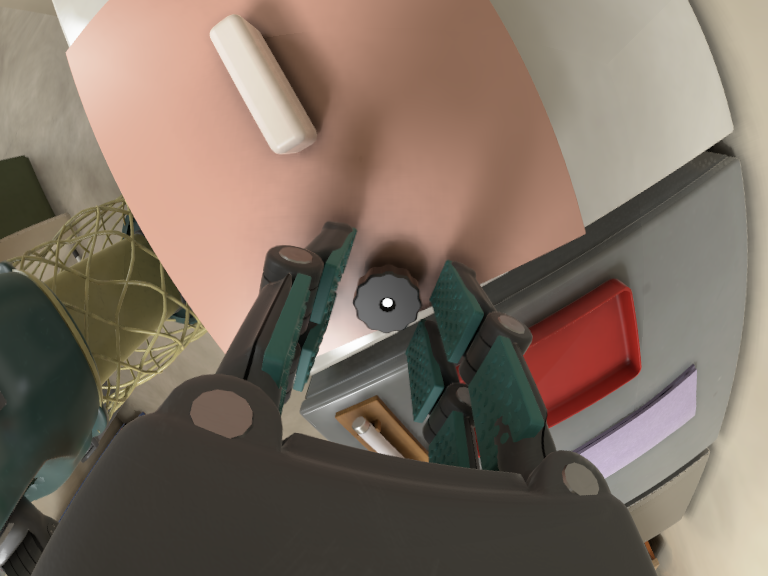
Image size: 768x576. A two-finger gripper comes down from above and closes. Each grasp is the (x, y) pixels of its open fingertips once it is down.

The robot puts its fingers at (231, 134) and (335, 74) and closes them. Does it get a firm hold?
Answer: Yes

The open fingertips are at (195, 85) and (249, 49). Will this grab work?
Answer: No

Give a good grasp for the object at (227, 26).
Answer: [[235, 112], [311, 62]]

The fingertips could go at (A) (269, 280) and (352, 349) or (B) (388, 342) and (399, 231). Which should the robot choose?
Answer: B

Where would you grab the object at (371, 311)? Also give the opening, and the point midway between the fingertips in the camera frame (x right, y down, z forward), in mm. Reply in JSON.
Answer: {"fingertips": [[331, 290], [443, 290]], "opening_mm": 50, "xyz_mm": [2, 1, 146]}

